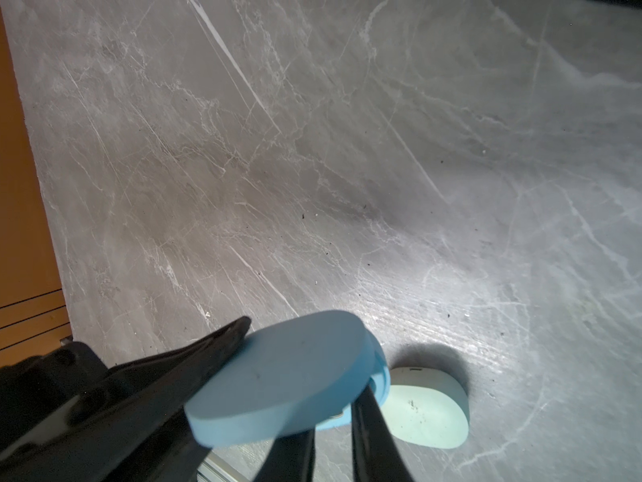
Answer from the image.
Prompt: quick q: the point at (390, 268) farther from cam than the point at (403, 126)? Answer yes or no.
Response: Yes.

Prompt: What distance is there between the point at (92, 338) and the point at (294, 400) in millimetres? Roughly is fine.
Response: 599

Prompt: If I'm looking through this camera, how far away is the point at (565, 312) in millimetres? Roughly is fine.
Response: 141

Prompt: Camera distance of the point at (388, 64) in millimetres? Roughly is fine.
Response: 158

Prompt: I want to know how far the point at (92, 338) is from the camera. Use millimetres. Roughly is fine.
Response: 498

Prompt: What's the depth of the point at (229, 393) in this frame in millimetres? Roughly is fine.
Response: 76

Prompt: what depth is the point at (294, 400) at
Use millimetres. Roughly is fine.
Response: 66

